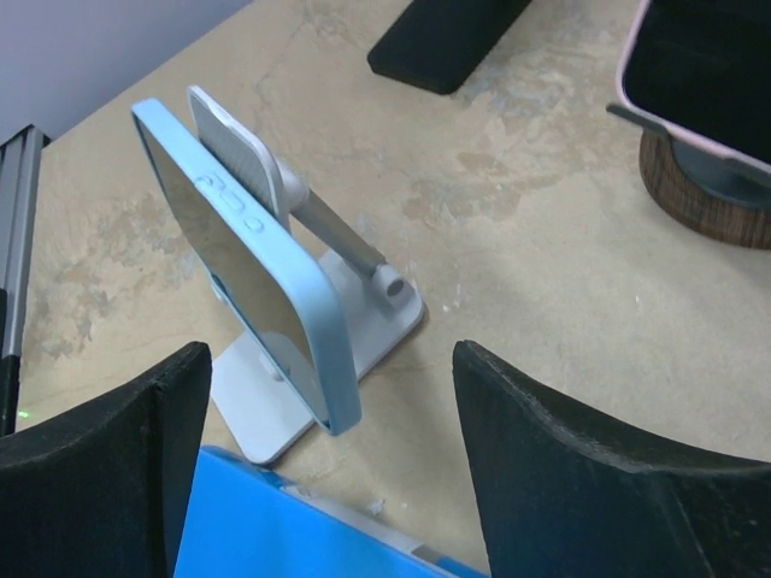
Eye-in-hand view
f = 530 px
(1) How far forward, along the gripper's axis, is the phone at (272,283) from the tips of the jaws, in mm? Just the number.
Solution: 9
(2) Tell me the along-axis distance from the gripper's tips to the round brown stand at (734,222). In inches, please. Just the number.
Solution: 2.4
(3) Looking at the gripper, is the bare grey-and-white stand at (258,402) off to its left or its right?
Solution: left
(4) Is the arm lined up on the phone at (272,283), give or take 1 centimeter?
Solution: Nope.
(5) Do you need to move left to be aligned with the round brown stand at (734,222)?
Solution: Nope.
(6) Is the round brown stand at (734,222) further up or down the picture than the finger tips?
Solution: Up.
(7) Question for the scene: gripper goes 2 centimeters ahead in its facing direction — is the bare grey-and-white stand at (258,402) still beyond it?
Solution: Yep.
